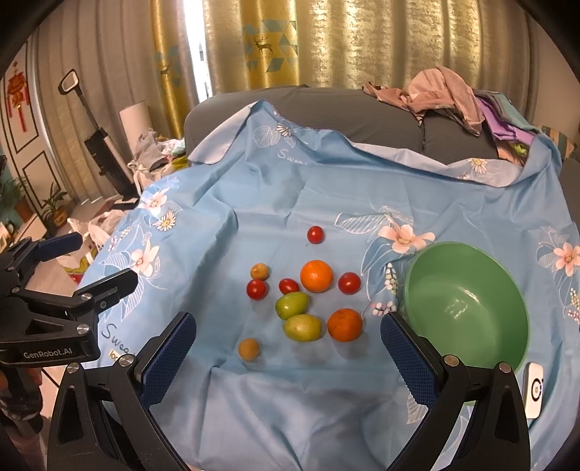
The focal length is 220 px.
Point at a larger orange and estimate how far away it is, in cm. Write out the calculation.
Pixel: (317, 275)
Endpoints: (300, 276), (332, 276)
Span in pixels = 332 - 300 = 32 px
Actual span ≈ 4.4 cm
Distance = focal length * actual span / span in pixels = 220 * 4.4 / 32 = 30.3 cm
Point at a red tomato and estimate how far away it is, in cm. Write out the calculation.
Pixel: (349, 283)
Endpoints: (349, 272), (349, 294)
Span in pixels = 294 - 272 = 22 px
Actual span ≈ 3.0 cm
Distance = focal length * actual span / span in pixels = 220 * 3.0 / 22 = 30.0 cm
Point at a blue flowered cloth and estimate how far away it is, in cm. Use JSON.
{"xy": [325, 403], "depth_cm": 18.4}
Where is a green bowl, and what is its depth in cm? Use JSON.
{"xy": [464, 303], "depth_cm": 25.8}
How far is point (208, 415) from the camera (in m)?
0.185
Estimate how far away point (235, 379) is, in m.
0.200
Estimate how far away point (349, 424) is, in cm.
17.1
